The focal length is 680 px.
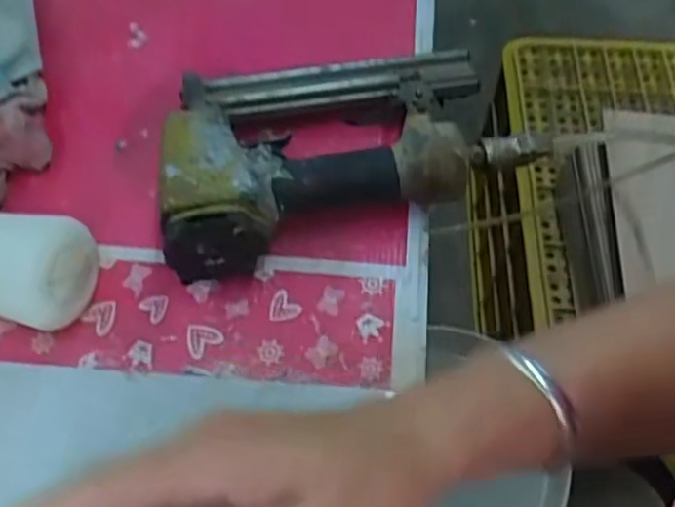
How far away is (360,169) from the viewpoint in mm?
421

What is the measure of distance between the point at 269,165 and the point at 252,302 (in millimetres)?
85

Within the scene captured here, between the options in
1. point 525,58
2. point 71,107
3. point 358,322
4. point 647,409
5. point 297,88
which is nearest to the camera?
point 647,409

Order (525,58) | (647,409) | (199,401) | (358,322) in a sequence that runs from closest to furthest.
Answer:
1. (647,409)
2. (199,401)
3. (358,322)
4. (525,58)

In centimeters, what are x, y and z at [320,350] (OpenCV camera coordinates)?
(-1.0, 5.7, 40.3)

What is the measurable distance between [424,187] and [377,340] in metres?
0.099

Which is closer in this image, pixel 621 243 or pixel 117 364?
pixel 117 364

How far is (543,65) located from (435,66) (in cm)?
60.9

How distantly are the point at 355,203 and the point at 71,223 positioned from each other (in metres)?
0.169

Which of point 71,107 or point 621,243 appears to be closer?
point 71,107

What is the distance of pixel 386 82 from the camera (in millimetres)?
475

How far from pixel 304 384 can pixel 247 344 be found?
0.148ft

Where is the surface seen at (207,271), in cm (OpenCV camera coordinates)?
(-7.6, 1.1, 40.1)

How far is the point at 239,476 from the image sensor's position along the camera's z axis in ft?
0.728

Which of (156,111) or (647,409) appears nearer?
(647,409)

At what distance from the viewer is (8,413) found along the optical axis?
36.9 centimetres

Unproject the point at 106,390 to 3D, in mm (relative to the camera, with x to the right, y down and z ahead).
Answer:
(-128, 76, 378)

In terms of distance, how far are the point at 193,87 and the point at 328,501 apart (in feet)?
1.090

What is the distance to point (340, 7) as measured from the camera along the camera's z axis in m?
0.652

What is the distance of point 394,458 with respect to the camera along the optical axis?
243 mm

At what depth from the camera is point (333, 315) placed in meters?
0.417

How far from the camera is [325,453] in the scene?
0.760 feet

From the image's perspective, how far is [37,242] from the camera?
0.386m
